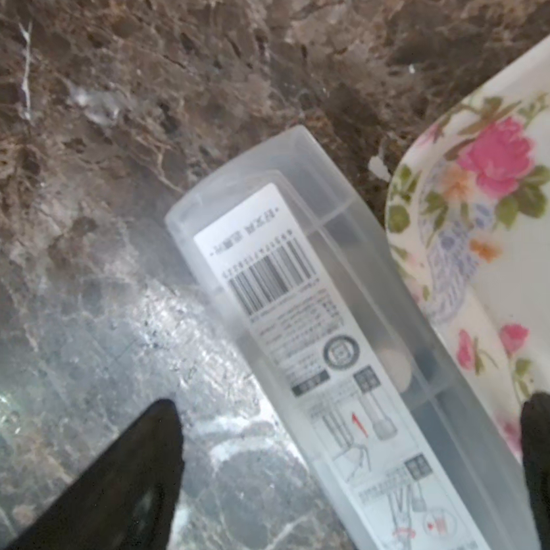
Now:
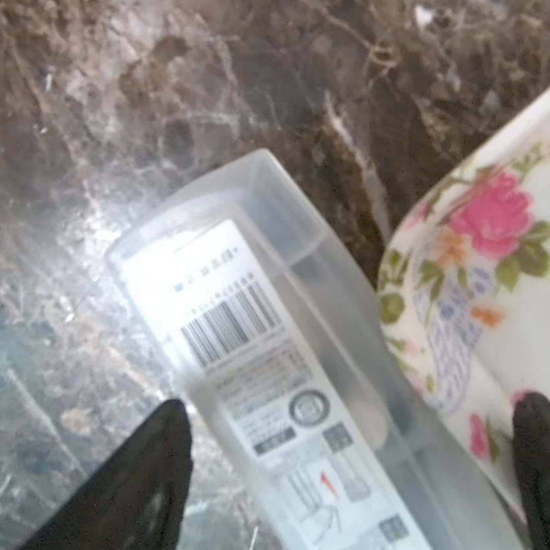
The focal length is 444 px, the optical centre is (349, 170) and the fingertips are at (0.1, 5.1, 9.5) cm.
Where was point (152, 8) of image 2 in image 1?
[70, 196]
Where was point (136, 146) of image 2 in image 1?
[62, 298]
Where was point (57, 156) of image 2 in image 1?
[4, 306]
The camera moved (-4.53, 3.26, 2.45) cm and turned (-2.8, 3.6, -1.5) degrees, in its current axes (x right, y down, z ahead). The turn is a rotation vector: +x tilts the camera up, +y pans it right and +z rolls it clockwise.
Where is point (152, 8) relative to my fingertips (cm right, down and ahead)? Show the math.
Match in image 1: (70, 196)
Lens distortion: small, but non-square pixels can throw off triangulation
Estimated depth ≈ 10.0 cm
Right of the camera ≈ -4.4 cm
Down from the camera ≈ -3.4 cm
Offset = (right, down, depth) − fingertips = (-4.4, -3.4, 10.0) − (0.1, 5.1, 9.5) = (-4.5, -8.5, 0.5) cm
Between the fingers? no
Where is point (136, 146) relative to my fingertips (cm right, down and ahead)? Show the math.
Match in image 1: (62, 298)
Lens distortion: small, but non-square pixels can throw off triangulation
Estimated depth ≈ 10.5 cm
Right of the camera = (x − centre x) × depth ÷ focal length = (136 − 349) × 10.5 ÷ 444 = -5.0 cm
Down from the camera = (y − centre y) × depth ÷ focal length = (146 − 170) × 10.5 ÷ 444 = -0.6 cm
Offset = (right, down, depth) − fingertips = (-5.0, -0.6, 10.5) − (0.1, 5.1, 9.5) = (-5.1, -5.7, 1.0) cm
Between the fingers? no
